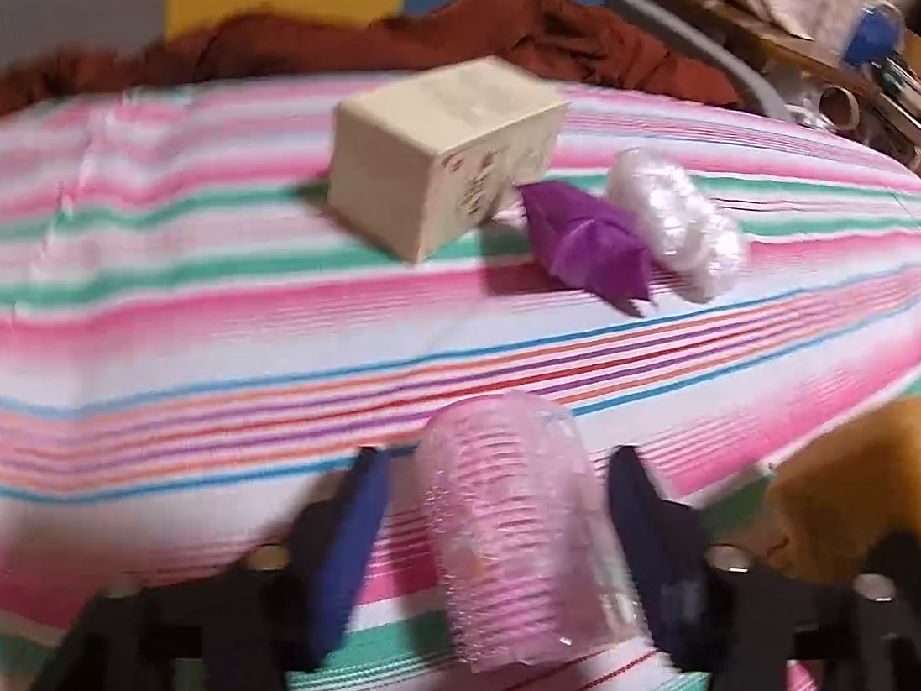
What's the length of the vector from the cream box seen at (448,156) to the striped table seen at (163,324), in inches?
4.5 inches

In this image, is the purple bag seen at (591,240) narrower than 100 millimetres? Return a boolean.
true

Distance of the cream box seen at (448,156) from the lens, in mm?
168 millimetres

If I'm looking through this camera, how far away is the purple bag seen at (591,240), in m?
0.184 metres

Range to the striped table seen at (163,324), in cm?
15.1 centimetres

